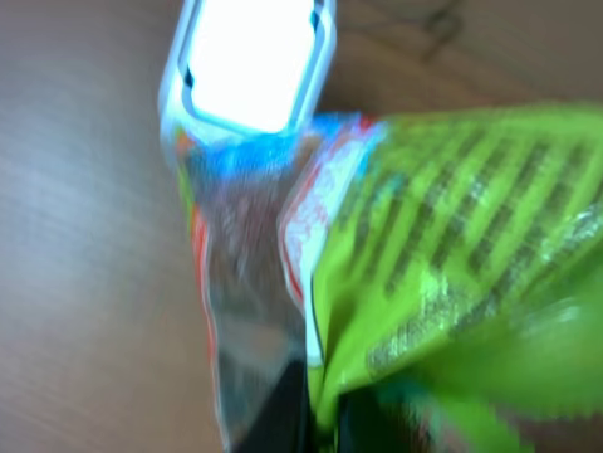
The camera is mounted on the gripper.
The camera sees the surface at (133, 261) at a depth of 28.9 cm.
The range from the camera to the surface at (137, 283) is 28.5 cm.
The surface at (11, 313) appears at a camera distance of 27.5 cm.
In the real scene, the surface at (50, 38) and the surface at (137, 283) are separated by 20.6 cm, point to point.
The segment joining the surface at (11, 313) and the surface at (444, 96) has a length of 36.0 cm.
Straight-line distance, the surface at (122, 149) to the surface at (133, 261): 8.5 cm.
